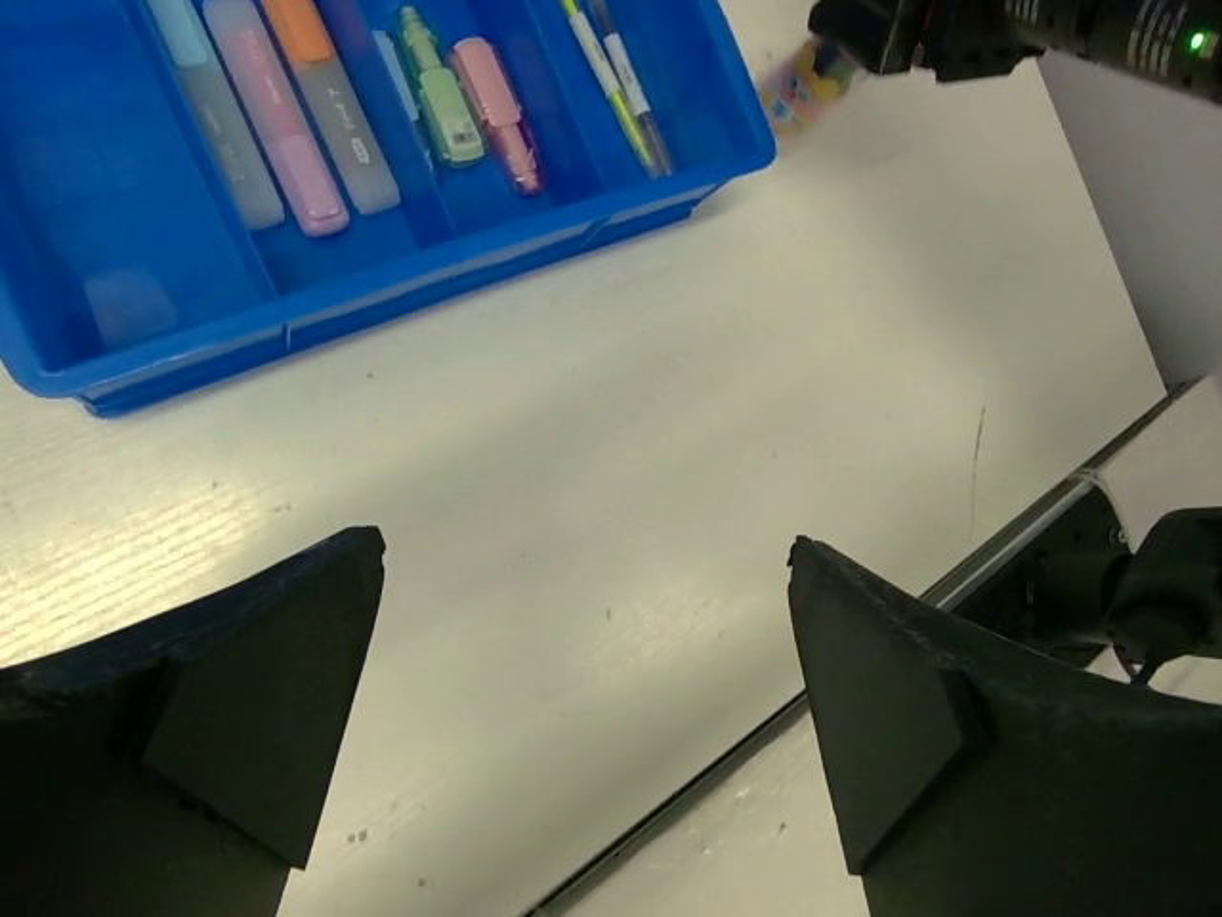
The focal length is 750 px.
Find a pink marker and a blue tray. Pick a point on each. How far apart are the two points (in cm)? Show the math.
Pink marker: at (287, 128), depth: about 34.9 cm
Blue tray: at (142, 295), depth: about 33.4 cm
Difference in the image plane: about 10.0 cm
Depth difference = 34.9 - 33.4 = 1.5 cm
Distance = sqrt(difference in the image plane^2 + depth difference^2) = sqrt(10.0^2 + 1.5^2) = 10.1 cm
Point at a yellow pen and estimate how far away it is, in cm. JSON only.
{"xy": [600, 67], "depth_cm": 43.0}
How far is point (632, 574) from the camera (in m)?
0.424
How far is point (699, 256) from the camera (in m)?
0.461
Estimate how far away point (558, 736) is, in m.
0.399
